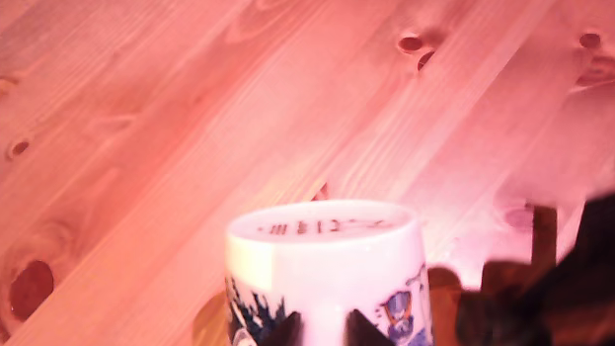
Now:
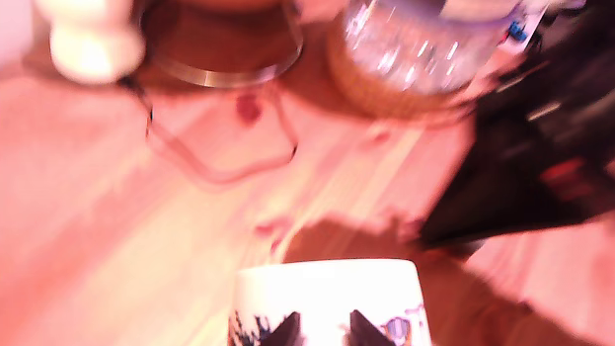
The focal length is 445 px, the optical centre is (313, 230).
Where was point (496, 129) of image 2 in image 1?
out of view
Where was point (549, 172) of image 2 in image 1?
out of view
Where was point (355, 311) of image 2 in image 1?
moved
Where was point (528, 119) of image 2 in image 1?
out of view
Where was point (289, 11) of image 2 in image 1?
out of view
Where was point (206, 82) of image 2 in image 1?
out of view
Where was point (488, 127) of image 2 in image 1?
out of view
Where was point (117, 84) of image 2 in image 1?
out of view
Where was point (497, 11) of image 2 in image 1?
out of view
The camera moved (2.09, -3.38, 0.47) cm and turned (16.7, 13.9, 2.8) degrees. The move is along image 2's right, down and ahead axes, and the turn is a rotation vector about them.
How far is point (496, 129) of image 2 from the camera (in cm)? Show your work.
In image 1: out of view, so can't triangulate
Depth by eye ≈ 22.6 cm
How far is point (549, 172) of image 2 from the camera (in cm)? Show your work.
In image 1: out of view, so can't triangulate
Depth by eye ≈ 20.2 cm
